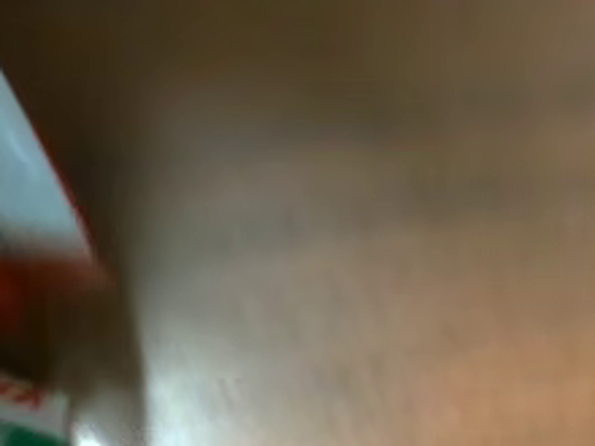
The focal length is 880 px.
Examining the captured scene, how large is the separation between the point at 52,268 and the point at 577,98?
0.06m

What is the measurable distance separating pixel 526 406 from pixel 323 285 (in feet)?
0.11

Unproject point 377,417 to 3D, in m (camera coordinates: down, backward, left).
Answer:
(0.024, -0.112, -0.009)

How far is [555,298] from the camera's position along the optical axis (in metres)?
0.11

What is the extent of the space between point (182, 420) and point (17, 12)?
51 mm

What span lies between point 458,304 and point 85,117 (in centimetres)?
5.0

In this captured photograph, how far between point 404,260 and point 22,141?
0.05 m

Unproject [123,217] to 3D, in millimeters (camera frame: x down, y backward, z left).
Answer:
(-1, -92, 19)

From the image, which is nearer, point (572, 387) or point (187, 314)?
point (187, 314)

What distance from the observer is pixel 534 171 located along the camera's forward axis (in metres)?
0.10

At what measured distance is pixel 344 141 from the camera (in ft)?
0.32

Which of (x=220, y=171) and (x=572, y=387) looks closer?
(x=220, y=171)

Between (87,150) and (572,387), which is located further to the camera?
(572,387)

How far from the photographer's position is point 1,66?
83 millimetres

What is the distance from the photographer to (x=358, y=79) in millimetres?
95

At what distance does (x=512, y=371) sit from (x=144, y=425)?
4.6cm

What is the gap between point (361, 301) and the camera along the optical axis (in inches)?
4.13

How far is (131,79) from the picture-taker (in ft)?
0.29

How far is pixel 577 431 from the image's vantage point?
0.401ft

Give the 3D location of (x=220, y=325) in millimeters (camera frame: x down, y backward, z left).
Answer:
(12, -101, 9)

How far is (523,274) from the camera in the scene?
0.11m
